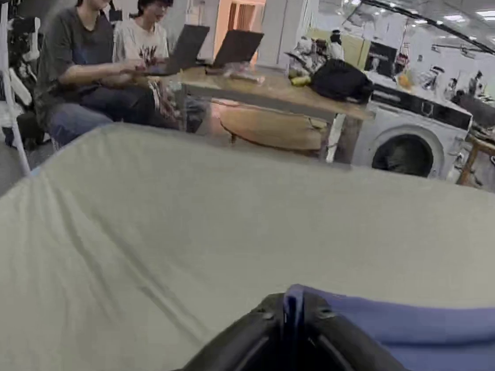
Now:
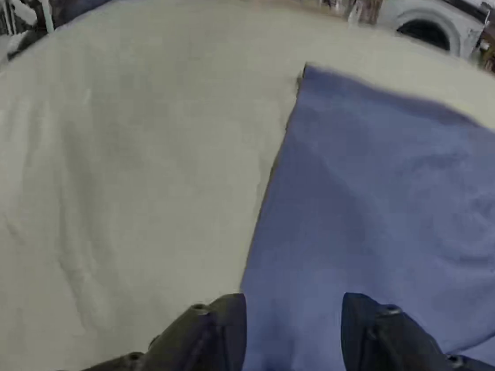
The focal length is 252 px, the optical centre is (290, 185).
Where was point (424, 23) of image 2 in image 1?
[406, 137]
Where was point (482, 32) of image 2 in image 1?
[465, 138]
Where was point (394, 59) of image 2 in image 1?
[366, 236]
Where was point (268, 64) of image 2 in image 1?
[222, 302]
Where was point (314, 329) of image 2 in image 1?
out of view
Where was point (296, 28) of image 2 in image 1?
[262, 206]
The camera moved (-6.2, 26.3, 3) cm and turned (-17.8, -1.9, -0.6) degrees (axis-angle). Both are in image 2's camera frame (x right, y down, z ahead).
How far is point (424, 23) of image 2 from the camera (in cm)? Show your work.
In image 1: (406, 137)
Lens distortion: too large to triangulate
Depth by eye ≈ 101.5 cm
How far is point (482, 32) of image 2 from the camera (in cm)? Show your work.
In image 1: (465, 138)
Lens distortion: too large to triangulate
Depth by eye ≈ 93.7 cm
